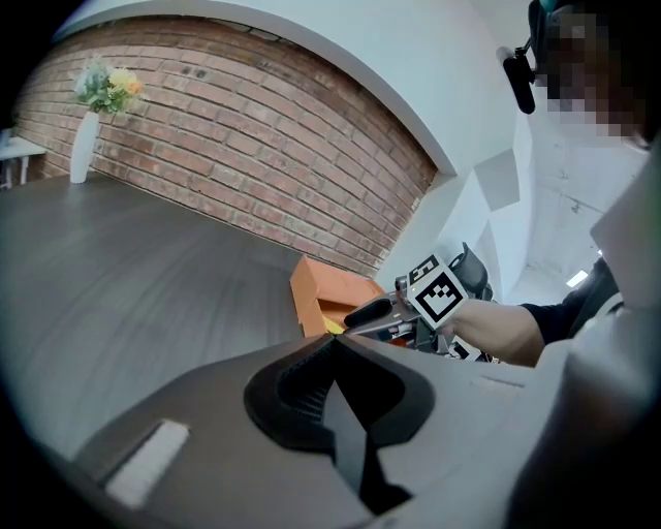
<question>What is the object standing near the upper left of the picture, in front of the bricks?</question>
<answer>It is a white vase with a bunch of flowers in it.</answer>
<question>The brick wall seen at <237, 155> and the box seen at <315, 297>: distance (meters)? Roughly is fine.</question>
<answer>0.50 m.</answer>
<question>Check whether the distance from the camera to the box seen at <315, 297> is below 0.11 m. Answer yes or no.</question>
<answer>No.</answer>
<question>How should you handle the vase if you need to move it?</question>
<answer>Grip it gently around its body and keep it upright so that it doesn't tip over or spill the flowers.</answer>
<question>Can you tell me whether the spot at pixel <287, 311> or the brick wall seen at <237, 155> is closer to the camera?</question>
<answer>The spot at pixel <287, 311>.</answer>
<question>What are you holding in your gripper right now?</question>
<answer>Your gripper doesn't appear to be holding anything.</answer>
